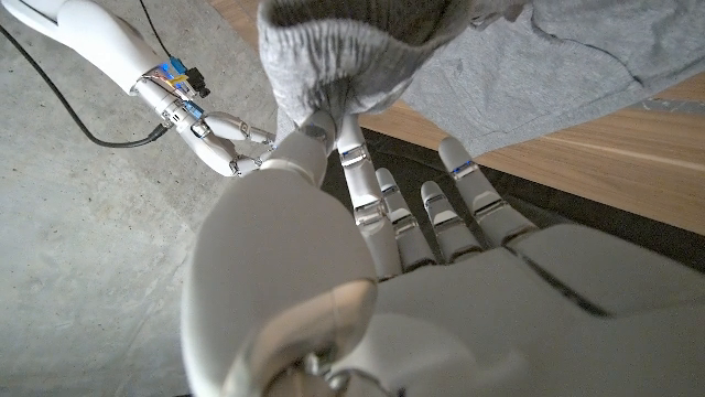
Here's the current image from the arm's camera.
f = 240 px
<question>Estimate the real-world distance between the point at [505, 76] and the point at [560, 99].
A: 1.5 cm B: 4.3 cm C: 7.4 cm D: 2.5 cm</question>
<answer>C</answer>
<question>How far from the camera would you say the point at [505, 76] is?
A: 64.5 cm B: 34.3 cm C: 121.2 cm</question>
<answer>B</answer>
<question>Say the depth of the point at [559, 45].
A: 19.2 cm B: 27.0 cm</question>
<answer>B</answer>
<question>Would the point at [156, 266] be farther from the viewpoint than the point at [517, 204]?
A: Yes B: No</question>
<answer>A</answer>
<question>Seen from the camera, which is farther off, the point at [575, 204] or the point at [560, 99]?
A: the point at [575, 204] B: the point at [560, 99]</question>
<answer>A</answer>
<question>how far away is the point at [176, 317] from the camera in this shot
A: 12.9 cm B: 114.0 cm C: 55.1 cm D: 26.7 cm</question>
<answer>B</answer>
